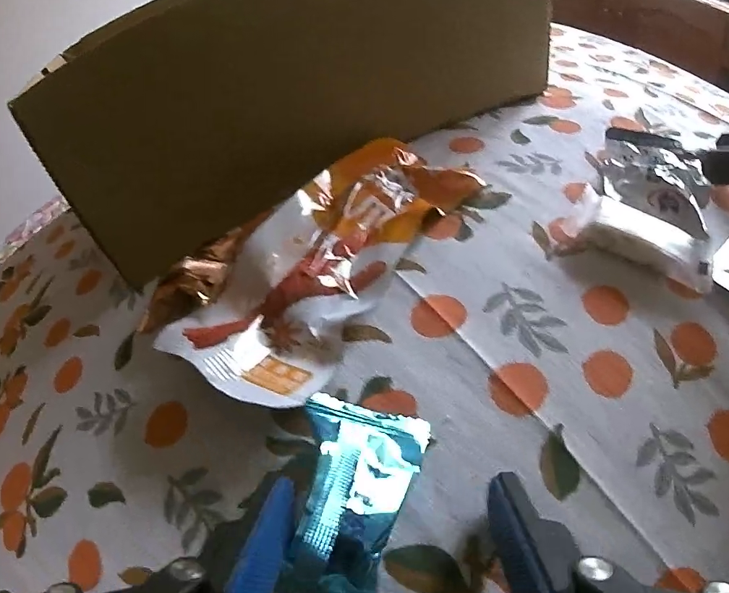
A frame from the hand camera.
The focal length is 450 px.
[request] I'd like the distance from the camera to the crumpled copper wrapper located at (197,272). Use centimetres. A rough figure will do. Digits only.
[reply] 18
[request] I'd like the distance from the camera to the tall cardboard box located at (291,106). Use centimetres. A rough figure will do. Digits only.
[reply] 20
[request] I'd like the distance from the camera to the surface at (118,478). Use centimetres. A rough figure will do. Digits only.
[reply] 14
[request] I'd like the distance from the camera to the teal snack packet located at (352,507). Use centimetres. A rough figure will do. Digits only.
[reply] 11
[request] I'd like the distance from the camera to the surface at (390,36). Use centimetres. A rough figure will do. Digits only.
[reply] 20
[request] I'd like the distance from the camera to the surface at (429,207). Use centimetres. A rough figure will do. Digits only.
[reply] 20
